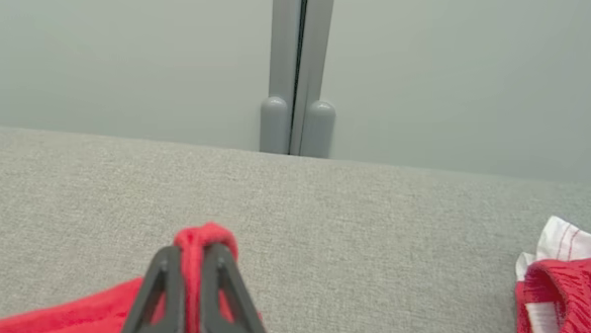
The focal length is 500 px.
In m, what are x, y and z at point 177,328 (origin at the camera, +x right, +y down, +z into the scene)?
(-0.018, 0.026, 0.077)

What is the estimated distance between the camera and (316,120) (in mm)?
762

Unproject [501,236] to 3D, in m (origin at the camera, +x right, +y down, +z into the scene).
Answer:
(0.132, 0.047, 0.364)

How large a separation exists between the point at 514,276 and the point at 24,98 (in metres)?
0.760

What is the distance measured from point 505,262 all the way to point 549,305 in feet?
0.186

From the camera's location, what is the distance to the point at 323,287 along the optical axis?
30.1cm

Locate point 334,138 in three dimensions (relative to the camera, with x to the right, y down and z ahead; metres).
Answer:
(0.055, -0.041, 0.785)

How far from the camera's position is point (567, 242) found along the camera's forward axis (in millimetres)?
313

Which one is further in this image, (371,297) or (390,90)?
(390,90)

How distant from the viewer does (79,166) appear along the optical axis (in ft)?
1.275

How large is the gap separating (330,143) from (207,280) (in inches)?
27.66

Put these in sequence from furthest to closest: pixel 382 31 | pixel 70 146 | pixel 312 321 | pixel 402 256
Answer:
pixel 382 31 → pixel 70 146 → pixel 402 256 → pixel 312 321

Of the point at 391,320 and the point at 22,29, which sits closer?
the point at 391,320

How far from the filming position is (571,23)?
0.672m

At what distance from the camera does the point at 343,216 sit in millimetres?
362

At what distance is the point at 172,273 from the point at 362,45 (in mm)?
645

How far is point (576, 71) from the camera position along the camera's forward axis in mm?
702

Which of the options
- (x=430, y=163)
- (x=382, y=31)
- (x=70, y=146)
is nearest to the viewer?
(x=70, y=146)

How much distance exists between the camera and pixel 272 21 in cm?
69.4

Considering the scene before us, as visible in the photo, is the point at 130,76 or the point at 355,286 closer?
the point at 355,286

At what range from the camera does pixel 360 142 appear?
785 mm

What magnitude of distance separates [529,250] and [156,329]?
1.065 ft

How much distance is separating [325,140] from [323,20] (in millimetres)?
173
